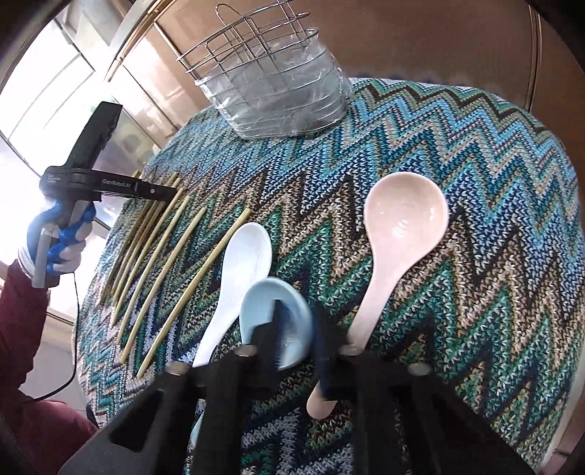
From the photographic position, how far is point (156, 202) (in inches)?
10.05

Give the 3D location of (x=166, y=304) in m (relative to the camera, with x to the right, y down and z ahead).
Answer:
(-0.120, 0.050, 0.176)

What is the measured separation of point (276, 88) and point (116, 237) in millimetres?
335

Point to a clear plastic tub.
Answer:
(278, 95)

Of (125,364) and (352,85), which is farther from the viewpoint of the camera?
(352,85)

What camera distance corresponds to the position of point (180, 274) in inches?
7.26

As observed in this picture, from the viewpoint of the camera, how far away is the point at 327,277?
13.3 cm

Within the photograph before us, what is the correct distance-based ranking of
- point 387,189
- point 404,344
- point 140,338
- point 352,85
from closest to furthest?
point 404,344
point 387,189
point 140,338
point 352,85

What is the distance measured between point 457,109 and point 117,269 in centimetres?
44.9

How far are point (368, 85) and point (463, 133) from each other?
13.5 centimetres

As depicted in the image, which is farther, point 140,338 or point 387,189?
point 140,338

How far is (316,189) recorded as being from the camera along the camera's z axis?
0.17 metres

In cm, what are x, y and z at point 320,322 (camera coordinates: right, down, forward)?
(1.0, 3.3, 9.8)

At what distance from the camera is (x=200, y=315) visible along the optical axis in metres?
0.16

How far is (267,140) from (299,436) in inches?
10.13

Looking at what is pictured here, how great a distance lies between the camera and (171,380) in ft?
0.19

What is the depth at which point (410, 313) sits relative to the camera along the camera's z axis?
10.4cm

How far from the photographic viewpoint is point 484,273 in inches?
3.69
